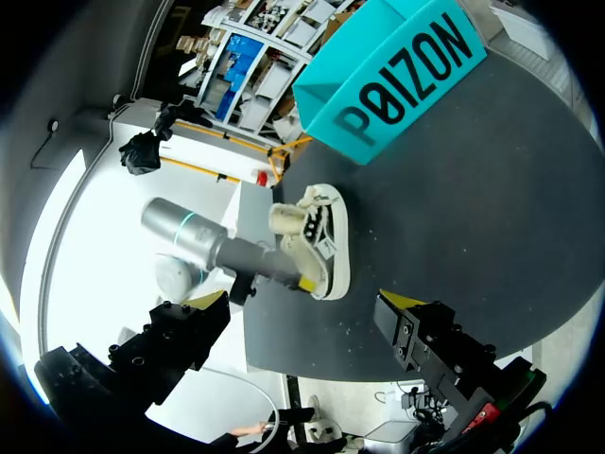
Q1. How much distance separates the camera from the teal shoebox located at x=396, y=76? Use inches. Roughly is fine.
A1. Approx. 9 in.

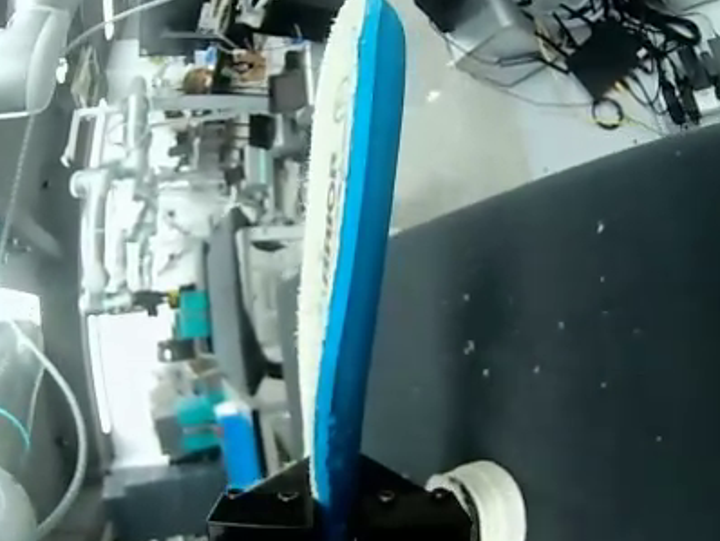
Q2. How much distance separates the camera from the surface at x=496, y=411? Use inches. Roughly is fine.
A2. Approx. 10 in.

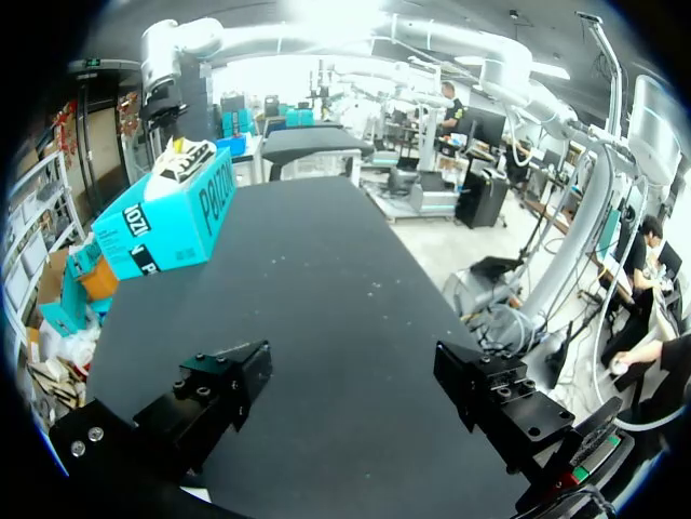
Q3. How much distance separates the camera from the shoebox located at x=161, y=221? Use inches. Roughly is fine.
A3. Approx. 12 in.

